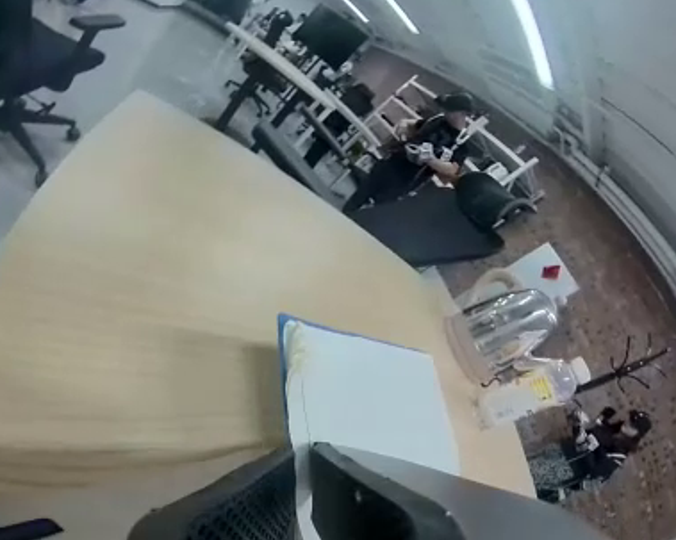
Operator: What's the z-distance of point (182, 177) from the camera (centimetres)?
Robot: ~20.5 cm
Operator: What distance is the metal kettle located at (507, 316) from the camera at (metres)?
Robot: ~0.479 m
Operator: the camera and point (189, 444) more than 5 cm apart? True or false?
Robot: true
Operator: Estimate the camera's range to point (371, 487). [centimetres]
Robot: ~6.4 cm
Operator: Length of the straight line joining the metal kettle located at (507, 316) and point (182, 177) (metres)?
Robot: ~0.554 m
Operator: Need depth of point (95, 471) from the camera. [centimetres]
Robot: ~6.1 cm
